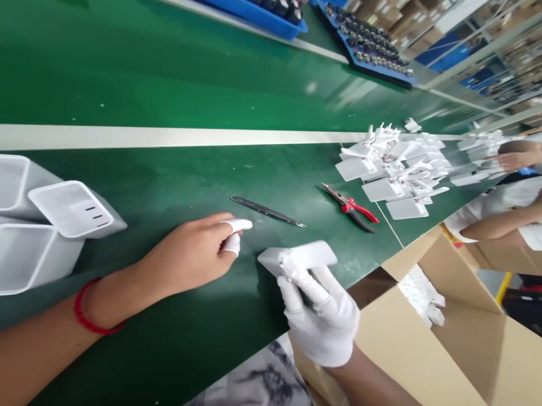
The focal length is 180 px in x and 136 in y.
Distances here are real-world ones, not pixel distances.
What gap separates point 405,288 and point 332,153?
854 mm

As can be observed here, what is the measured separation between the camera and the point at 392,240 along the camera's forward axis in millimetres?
396

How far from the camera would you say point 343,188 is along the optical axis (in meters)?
0.389

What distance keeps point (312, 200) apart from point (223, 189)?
0.162 meters

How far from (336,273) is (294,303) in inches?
5.60

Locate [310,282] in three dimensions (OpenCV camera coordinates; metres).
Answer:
(0.040, 0.109, 0.188)

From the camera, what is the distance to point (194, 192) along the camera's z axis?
0.752ft

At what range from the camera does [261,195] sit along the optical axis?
275 mm

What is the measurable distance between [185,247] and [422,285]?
45.17 inches

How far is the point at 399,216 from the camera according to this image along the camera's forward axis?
0.433 meters

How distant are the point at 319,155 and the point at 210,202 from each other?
0.273 m

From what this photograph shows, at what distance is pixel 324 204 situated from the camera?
0.336 meters

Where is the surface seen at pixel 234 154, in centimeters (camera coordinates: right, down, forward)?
(-6.0, -10.4, 28.4)

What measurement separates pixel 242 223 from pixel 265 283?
0.119 m

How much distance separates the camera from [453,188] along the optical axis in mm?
731

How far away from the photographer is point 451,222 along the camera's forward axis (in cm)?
85.6

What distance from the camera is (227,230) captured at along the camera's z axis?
0.571ft

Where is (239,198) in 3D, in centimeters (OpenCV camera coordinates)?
(-4.7, -0.8, 25.5)
